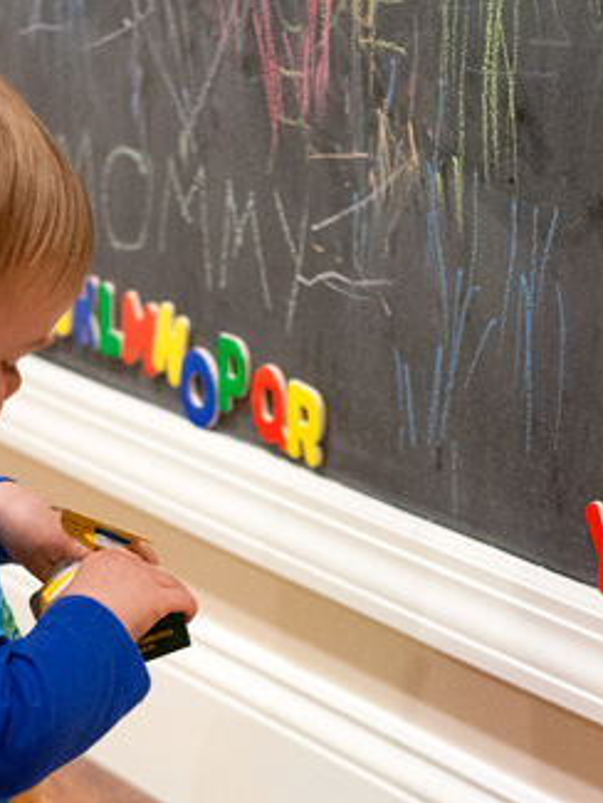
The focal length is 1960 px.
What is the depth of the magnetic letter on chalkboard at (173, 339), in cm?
161.0
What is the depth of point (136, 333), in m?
1.65
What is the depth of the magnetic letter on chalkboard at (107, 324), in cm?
168.8
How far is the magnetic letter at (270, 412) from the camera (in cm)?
150.4
